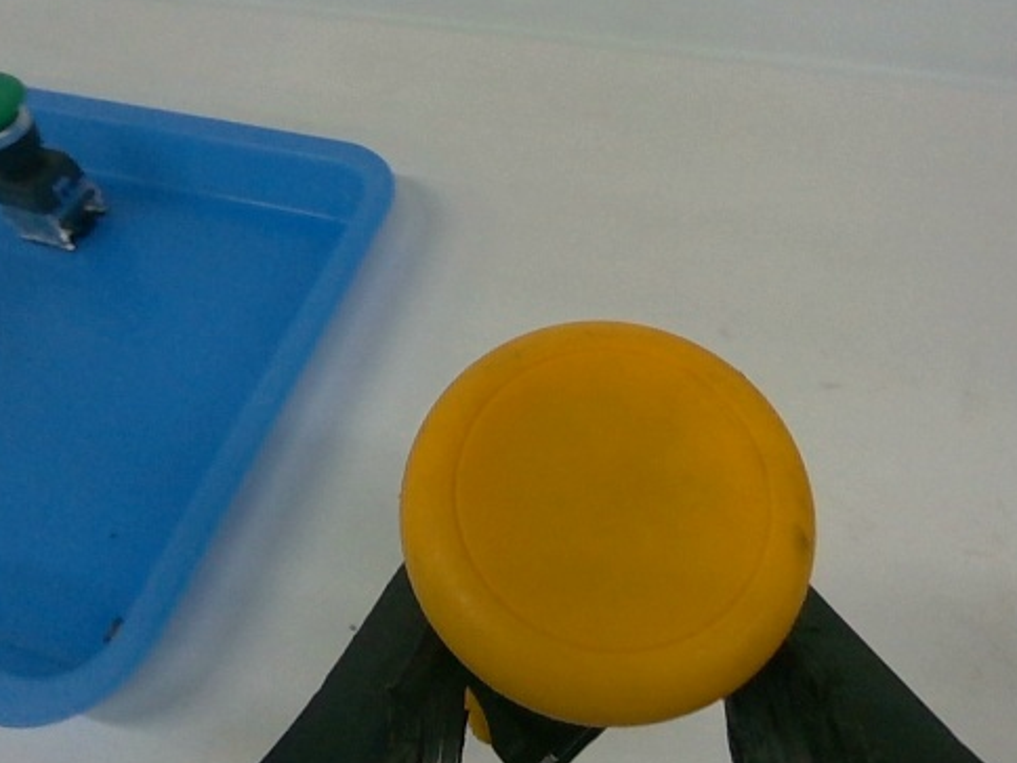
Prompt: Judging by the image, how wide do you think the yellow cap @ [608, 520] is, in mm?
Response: Best guess: 36 millimeters.

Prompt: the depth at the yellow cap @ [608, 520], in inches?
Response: Maybe 2.8 inches.

